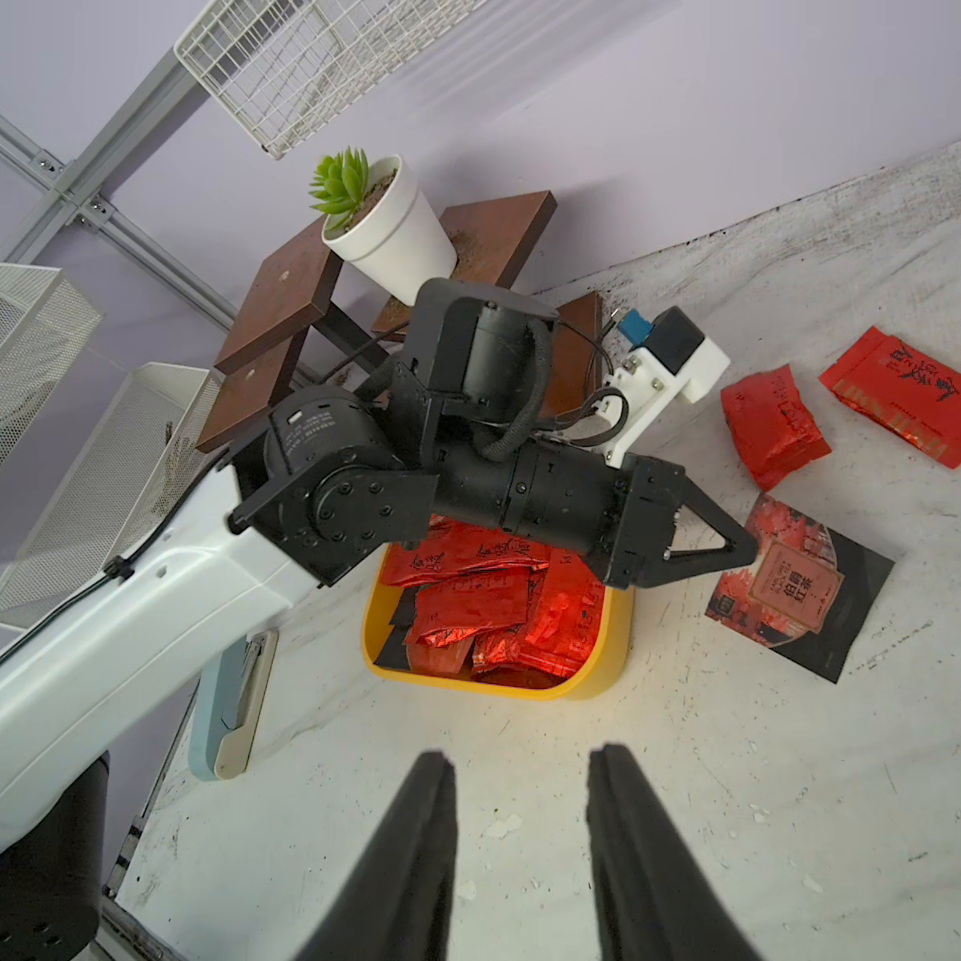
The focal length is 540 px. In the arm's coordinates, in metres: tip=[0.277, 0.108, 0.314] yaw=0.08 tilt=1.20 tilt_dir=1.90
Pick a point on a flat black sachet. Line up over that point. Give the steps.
Flat black sachet: at (802, 587)
Spot straight below the gripper: (816, 875)
Gap right in the picture ≈ 0.039 m, ignoring height (the point only appears left of the landing spot because of the viewpoint)
Gap up in the picture ≈ 0.132 m
Picture right, in the arm's axes = (cos(yaw), sin(yaw)) = (cos(0.08), sin(0.08)) = (0.997, 0.080)
Picture up, in the arm's axes = (-sin(yaw), cos(yaw)) = (-0.080, 0.997)
Move = gap right · picture right + gap up · picture up = 0.039 · (0.997, 0.080) + 0.132 · (-0.080, 0.997) = (0.028, 0.135) m
New position = tip + move = (0.277, 0.108) + (0.028, 0.135) = (0.305, 0.243) m
Distance to move = √(0.028² + 0.135²) = 0.138 m
Lined up already (within 0.02 m)? 0.138 ≥ 0.02, so no
